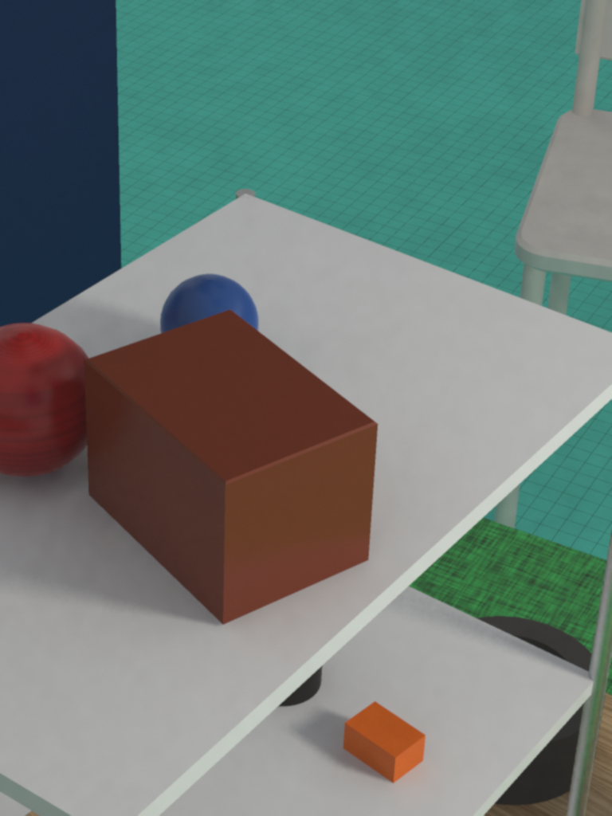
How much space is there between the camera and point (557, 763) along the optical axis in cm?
110.1

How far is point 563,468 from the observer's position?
2.745 metres

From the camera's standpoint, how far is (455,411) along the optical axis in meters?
0.770

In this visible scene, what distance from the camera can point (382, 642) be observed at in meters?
0.933

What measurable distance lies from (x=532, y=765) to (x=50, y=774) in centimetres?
54.6

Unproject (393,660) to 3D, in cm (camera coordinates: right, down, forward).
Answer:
(4.2, 12.0, 92.3)

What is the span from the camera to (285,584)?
0.667m

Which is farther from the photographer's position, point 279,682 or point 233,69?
point 233,69

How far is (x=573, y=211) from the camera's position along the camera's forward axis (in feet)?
7.915

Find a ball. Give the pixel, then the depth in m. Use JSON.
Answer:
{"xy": [40, 400], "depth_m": 0.688}

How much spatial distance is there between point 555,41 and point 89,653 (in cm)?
349.2

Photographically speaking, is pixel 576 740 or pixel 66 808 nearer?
pixel 66 808

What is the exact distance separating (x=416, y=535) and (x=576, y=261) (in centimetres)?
165.9

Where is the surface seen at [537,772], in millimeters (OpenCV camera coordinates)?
(132, 207, 1100)

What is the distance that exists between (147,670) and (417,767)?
25.9 centimetres

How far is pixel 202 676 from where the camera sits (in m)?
0.637

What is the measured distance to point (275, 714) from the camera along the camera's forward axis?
889mm

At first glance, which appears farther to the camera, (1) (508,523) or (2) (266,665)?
(1) (508,523)
